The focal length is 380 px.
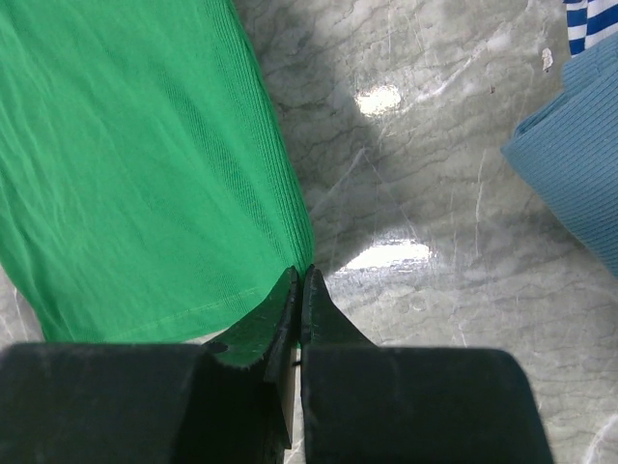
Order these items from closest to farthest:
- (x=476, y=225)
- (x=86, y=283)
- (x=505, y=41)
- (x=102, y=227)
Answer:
(x=505, y=41), (x=476, y=225), (x=102, y=227), (x=86, y=283)

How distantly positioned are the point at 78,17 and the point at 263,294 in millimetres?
205

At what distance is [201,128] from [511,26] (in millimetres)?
156

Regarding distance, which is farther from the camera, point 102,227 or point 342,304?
point 102,227

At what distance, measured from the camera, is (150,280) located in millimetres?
287

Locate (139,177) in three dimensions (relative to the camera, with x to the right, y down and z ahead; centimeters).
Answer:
(-12.0, -3.6, 25.5)

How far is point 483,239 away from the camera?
0.176 meters

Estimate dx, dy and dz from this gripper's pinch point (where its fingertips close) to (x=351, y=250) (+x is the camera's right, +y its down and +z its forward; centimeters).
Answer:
(2.4, -0.7, 5.9)

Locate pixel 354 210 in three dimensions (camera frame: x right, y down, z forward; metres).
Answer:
(0.020, -0.011, 0.200)

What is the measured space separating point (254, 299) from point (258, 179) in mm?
84

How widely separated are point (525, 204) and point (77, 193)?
1.012ft

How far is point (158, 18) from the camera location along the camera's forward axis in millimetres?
201

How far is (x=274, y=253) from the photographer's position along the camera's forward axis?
208 millimetres

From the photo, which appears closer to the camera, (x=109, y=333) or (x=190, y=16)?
(x=190, y=16)

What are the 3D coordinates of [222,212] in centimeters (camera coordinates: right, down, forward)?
(-5.6, -1.1, 22.5)

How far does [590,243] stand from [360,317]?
0.120 metres

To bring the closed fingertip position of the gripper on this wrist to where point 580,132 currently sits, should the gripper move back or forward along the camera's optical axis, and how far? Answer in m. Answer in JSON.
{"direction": "back", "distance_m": 0.037}

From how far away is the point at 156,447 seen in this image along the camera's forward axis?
1.13 inches

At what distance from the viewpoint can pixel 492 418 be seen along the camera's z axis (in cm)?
3.0

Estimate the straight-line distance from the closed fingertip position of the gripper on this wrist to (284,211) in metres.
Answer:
0.027

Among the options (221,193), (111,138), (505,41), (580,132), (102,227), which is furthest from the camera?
(102,227)

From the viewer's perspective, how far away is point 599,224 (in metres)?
0.123

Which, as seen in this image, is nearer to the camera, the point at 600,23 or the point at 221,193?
the point at 600,23

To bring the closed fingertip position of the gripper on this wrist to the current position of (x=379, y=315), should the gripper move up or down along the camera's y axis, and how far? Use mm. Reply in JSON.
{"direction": "down", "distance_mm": 29}

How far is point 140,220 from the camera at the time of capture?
270mm

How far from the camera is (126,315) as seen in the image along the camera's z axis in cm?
31.9

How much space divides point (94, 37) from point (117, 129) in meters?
0.055
